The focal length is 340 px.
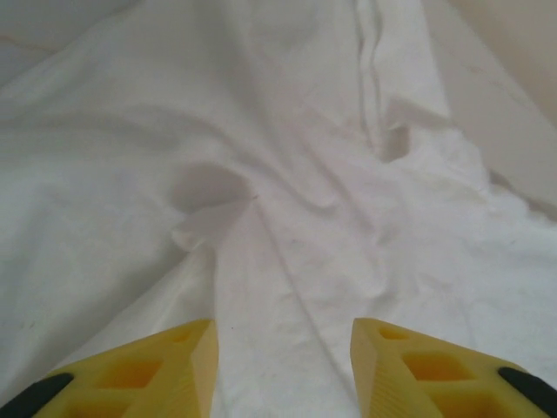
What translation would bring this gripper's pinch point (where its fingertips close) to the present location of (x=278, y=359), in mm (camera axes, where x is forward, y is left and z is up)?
(85, 2, -44)

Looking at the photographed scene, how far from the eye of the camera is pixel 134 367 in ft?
0.239

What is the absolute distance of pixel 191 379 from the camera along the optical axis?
71 millimetres

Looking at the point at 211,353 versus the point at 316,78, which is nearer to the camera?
the point at 211,353

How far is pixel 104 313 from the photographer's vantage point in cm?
14.1

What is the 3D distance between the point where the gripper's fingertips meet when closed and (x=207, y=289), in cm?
7.5

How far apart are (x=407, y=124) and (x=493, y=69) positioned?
97 millimetres

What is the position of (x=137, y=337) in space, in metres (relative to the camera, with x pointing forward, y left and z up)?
(0.147, 0.061, -0.056)

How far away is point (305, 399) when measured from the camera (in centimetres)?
18.7

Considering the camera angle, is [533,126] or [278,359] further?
[533,126]

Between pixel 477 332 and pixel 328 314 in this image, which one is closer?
pixel 328 314

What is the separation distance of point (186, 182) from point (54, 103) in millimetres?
58

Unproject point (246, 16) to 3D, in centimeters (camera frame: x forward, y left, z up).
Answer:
(16.2, 1.5, 9.2)

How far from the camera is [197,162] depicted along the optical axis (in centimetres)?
15.5

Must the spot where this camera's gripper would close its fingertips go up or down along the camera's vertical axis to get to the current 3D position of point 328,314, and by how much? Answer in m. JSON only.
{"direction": "down", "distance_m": 0.025}

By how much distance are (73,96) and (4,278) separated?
7.3 centimetres

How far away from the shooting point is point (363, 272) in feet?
0.659

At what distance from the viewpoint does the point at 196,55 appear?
15.3 cm

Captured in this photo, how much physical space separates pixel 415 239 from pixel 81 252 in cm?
18.6

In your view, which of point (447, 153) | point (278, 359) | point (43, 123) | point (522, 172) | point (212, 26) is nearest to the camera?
point (43, 123)

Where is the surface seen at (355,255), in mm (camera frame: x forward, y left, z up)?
(198, -44, -27)

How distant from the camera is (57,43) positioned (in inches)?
5.10

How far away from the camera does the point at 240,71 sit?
0.162m

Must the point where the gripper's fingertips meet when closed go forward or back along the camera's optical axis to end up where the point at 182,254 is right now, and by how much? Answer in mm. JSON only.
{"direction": "forward", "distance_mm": 61}

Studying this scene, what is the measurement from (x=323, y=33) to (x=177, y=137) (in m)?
0.097

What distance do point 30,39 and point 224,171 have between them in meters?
0.088

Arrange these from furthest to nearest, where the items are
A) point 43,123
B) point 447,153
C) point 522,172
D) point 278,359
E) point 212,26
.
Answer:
point 522,172
point 447,153
point 278,359
point 212,26
point 43,123
